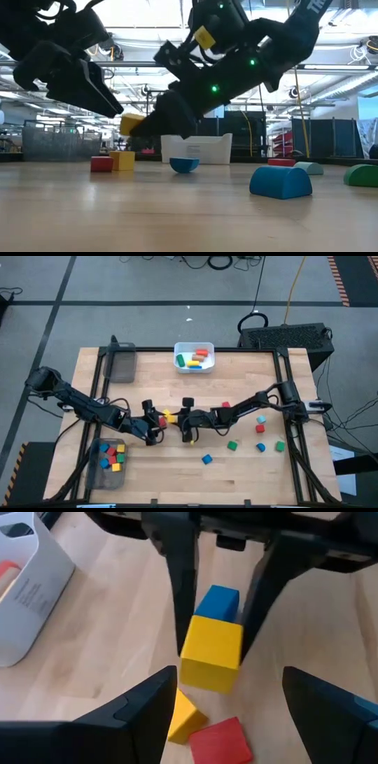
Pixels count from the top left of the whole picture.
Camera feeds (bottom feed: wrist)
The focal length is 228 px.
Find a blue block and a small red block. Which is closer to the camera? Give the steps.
Blue block: pixel (218, 603), depth ~ 20.8 cm
Small red block: pixel (221, 740), depth ~ 15.4 cm
Depths: 15.4 < 20.8
Answer: small red block
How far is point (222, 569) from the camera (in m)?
0.265
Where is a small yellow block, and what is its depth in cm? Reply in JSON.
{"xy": [184, 715], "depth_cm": 16.0}
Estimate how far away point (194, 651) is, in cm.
11.6
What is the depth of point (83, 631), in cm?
27.3
